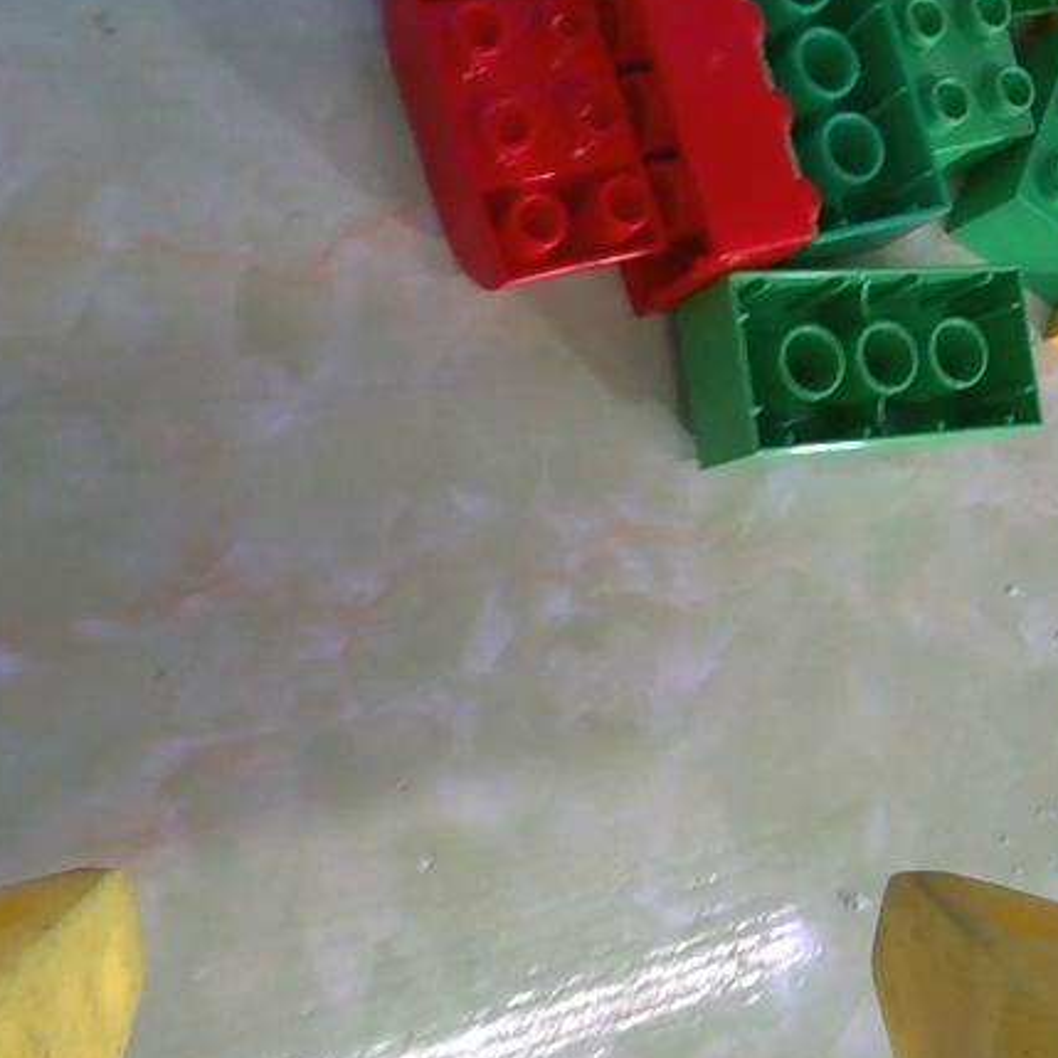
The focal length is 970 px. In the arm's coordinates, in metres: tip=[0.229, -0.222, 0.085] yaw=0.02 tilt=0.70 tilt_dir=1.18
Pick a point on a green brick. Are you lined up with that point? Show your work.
Green brick: at (800, 358)
Spot straight below the gripper: (375, 781)
Offset right in the picture: about 0.072 m
Offset up in the picture: about 0.075 m
Picture right, in the arm's axes = (cos(yaw), sin(yaw)) = (cos(0.02), sin(0.02)) = (1.000, 0.020)
Picture up, in the arm's axes = (-sin(yaw), cos(yaw)) = (-0.020, 1.000)
Move = offset right * picture right + offset up * picture up = 0.072 * (1.000, 0.020) + 0.075 * (-0.020, 1.000) = (0.070, 0.076) m
New position = tip + move = (0.229, -0.222) + (0.070, 0.076) = (0.299, -0.146) m
Distance to move = sqrt(0.070^2 + 0.076^2) = 0.103 m
Lined up (within 0.02 m)? 0.103 >= 0.02, so no
